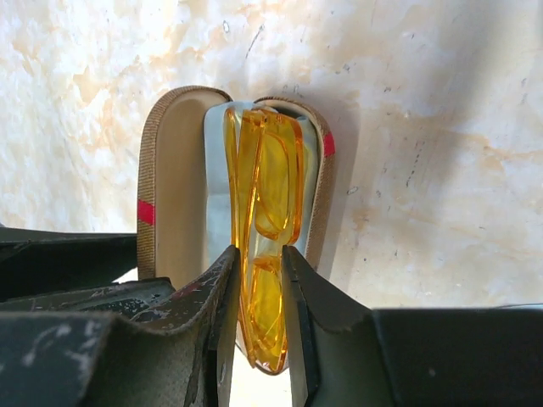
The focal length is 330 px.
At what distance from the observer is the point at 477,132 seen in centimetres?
13.0

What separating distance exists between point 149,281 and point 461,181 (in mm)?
141

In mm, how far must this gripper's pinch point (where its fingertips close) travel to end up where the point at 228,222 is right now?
28

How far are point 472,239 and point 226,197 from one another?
11.1cm

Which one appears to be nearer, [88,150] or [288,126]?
[288,126]

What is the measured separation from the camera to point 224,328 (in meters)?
0.093

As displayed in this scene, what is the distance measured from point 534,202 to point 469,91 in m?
0.049

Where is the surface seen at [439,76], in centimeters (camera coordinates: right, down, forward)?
(6.8, -5.2, 13.2)

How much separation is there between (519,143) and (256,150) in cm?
10.1

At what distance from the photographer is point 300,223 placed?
0.153 meters

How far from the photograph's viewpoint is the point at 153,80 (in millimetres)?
233

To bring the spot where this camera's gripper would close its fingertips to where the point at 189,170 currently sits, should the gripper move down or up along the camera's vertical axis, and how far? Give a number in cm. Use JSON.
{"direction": "up", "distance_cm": 3.7}

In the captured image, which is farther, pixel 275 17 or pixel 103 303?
pixel 275 17

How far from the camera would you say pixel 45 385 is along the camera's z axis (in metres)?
0.029

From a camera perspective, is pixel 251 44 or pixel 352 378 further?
pixel 251 44

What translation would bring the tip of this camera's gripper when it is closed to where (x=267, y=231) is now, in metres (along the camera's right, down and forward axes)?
(0.002, -0.008, 0.006)

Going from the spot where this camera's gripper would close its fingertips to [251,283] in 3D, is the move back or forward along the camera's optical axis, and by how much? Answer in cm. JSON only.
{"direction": "forward", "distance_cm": 1.9}

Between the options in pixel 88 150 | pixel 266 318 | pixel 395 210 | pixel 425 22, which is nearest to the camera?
pixel 425 22

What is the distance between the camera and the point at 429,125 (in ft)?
0.456

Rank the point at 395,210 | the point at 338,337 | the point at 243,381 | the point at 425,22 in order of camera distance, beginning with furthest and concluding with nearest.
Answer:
the point at 243,381 > the point at 395,210 > the point at 425,22 > the point at 338,337

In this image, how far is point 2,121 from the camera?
41.6cm

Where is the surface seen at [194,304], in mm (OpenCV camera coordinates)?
(-19, 24, 81)

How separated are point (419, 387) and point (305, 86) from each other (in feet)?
0.515

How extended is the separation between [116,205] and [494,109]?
0.957 ft

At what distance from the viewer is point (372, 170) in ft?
0.519

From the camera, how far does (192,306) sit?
0.262 feet

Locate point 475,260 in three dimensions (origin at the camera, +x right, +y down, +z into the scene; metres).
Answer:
(0.088, 0.023, 0.142)
